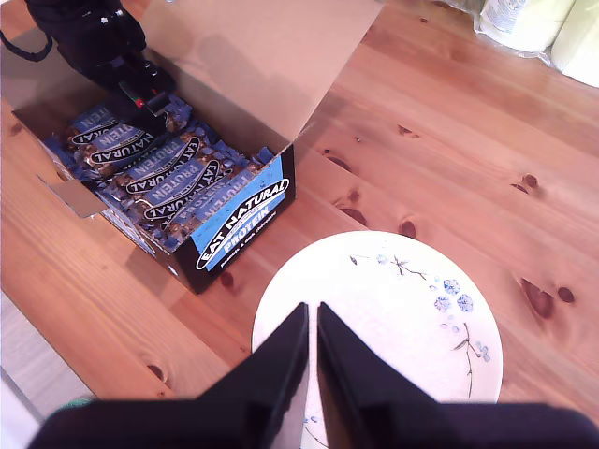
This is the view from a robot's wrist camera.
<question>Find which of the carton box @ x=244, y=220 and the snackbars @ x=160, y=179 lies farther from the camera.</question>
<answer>snackbars</answer>
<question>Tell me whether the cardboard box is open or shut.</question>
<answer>The cardboard box is open, with its lid flap raised.</answer>
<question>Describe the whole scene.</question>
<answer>A wooden table with dark knots holds an open box of Eat Natural protein bars and a white plate decorated with blue flowers. A black robotic gripper reaches into the box from the upper left, and another dark, blurry gripper shows at the bottom edge. Some pale items in clear packaging are partly visible at the top right.</answer>
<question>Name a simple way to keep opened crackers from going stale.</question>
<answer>Store them in an airtight container.</answer>
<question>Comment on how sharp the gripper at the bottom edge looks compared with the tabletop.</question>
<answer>The dark gripper at the bottom edge is blurry, while the tabletop looks fairly sharp.</answer>
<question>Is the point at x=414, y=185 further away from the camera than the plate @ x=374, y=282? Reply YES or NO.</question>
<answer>YES</answer>
